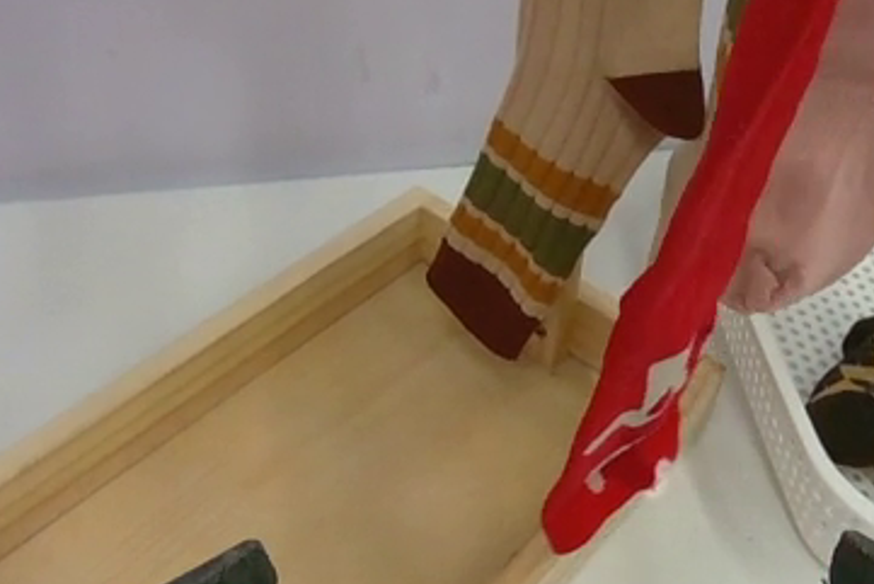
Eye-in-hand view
> In top-left-origin pixel coordinates, would checking whether the y of the striped sock seen at (604, 81) is below the y of the long red sock seen at (630, 425) numerically return true?
A) yes
B) no
A
> Taking x to grow rightward, would the offset dx = x_centre - x_object for the long red sock seen at (630, 425) be negative or positive?
A) positive
B) negative
B
